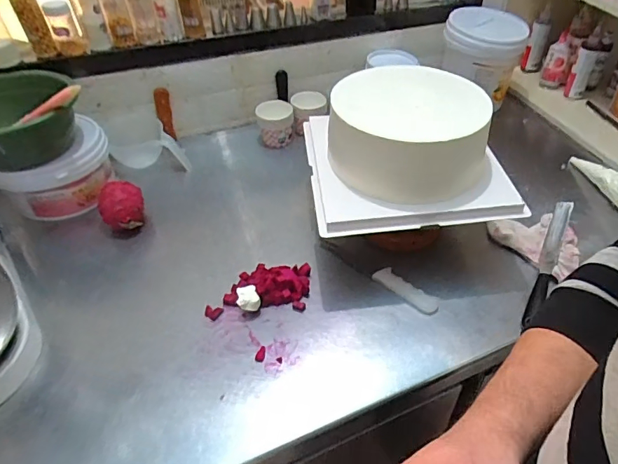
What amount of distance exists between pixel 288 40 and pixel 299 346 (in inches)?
28.07

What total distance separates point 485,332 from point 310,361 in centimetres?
28.2

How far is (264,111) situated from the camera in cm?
104.5

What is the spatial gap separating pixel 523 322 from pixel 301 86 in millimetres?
761

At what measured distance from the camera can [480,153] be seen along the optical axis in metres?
0.694

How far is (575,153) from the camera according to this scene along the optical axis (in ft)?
3.411

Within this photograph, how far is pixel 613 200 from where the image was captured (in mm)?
889

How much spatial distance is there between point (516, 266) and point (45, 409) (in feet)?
2.494

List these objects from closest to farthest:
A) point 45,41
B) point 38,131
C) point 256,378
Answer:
point 256,378 < point 38,131 < point 45,41

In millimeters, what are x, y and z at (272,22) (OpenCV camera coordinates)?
(-70, -453, 1017)

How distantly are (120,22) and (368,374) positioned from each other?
795 mm

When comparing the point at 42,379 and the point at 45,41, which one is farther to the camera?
the point at 45,41

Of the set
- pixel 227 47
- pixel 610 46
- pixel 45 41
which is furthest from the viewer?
pixel 610 46

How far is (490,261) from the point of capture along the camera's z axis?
789 millimetres

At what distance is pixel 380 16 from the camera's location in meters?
1.193

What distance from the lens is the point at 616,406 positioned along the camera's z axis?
0.209 meters

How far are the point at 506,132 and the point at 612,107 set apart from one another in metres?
0.297

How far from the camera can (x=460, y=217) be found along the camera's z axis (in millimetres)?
674

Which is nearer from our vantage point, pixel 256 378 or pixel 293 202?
pixel 256 378

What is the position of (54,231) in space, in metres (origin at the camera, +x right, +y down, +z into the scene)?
(-0.462, 0.002, 0.903)

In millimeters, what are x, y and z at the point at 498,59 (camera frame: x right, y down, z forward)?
(482, -434, 1101)

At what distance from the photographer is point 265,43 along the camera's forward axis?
1.039 meters

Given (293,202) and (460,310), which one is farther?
(293,202)
